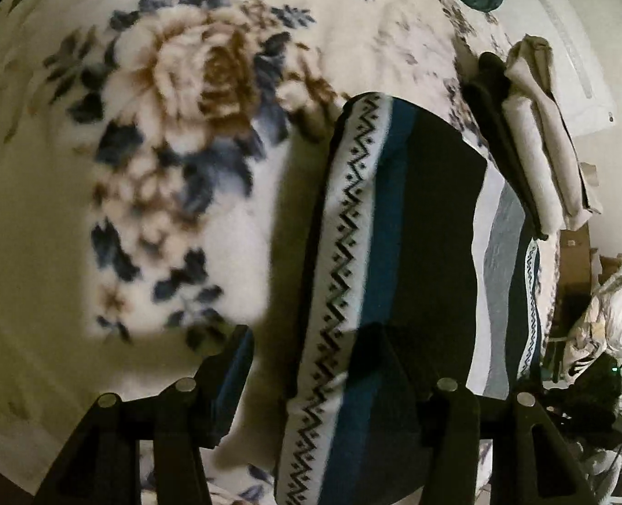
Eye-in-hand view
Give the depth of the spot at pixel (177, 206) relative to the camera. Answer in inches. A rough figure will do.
About 5in from the camera.
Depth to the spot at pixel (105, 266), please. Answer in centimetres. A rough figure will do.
10cm from the camera.
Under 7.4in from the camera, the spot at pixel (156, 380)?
Yes.
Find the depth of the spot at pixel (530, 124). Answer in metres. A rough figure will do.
Close to 0.27m.
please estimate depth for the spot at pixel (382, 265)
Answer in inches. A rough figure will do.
About 5in.
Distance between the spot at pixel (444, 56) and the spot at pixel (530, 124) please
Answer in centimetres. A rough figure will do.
~15cm
